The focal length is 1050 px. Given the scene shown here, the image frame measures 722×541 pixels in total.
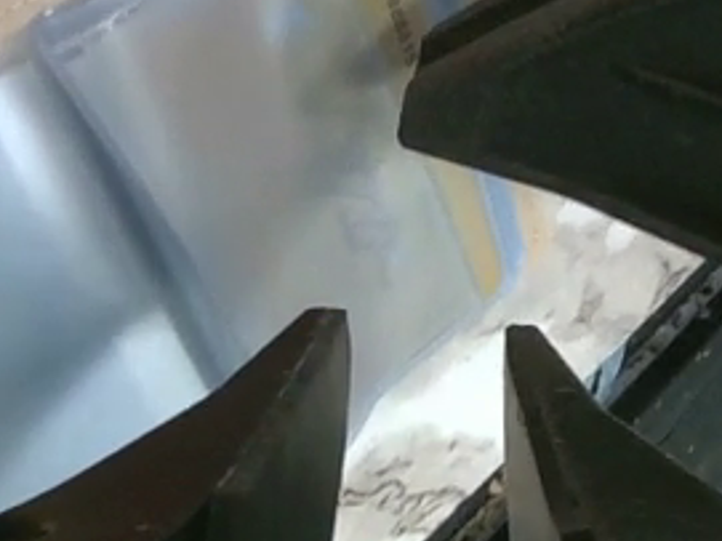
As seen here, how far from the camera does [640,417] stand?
0.971 feet

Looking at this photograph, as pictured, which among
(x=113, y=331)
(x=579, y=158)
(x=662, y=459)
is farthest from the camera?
(x=113, y=331)

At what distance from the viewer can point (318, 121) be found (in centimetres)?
19.1

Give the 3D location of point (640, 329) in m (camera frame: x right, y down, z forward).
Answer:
(0.079, 0.016, 0.289)

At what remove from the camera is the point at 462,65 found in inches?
5.99

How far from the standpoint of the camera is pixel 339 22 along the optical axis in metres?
0.188

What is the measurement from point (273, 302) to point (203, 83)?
4.4 centimetres

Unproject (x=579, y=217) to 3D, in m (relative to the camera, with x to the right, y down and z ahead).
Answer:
(0.053, -0.013, 0.248)

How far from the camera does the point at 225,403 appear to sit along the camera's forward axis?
0.111 metres

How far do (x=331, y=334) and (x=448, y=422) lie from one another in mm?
107

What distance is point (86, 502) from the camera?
0.280 feet

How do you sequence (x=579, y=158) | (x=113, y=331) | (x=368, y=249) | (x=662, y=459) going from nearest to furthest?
(x=662, y=459) < (x=579, y=158) < (x=113, y=331) < (x=368, y=249)

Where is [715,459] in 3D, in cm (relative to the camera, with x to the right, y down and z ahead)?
(11.4, 6.0, 32.7)

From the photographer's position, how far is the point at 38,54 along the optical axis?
6.19 inches

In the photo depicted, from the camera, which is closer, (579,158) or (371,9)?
(579,158)

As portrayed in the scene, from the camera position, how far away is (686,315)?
305mm

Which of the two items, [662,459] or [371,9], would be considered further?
[371,9]

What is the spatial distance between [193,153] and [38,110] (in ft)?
0.089

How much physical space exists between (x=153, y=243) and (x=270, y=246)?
0.023 m

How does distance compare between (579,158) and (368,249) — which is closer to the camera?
(579,158)

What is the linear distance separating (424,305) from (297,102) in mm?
57

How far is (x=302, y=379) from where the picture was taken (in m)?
0.118

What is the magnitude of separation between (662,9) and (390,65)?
0.070 meters
